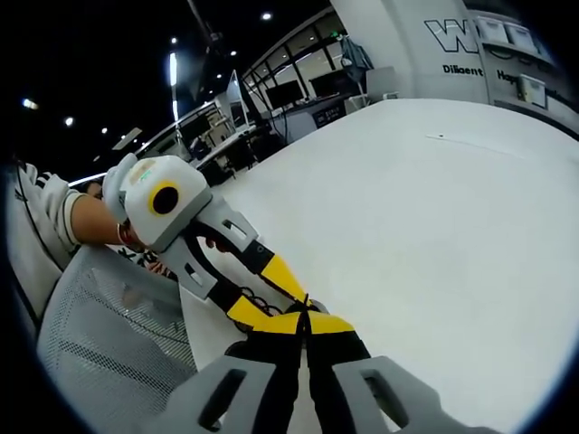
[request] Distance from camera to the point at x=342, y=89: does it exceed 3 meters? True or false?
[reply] false
